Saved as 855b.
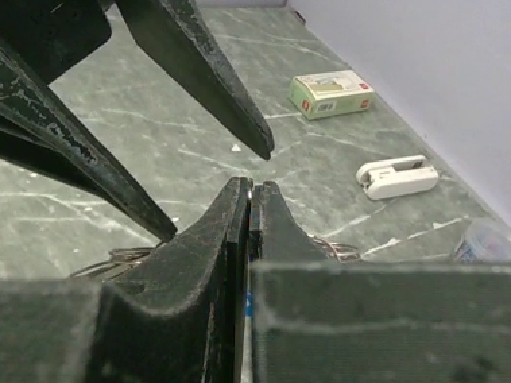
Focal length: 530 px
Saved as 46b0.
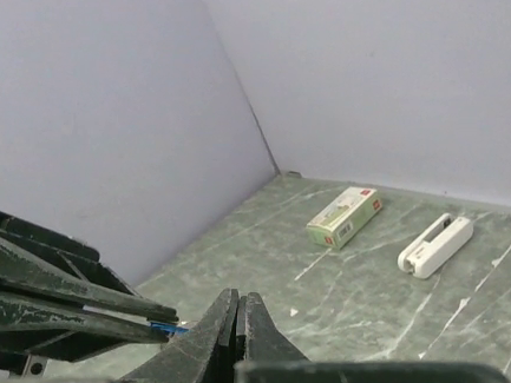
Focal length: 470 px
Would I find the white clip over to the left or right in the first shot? Right
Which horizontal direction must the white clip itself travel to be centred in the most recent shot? Left
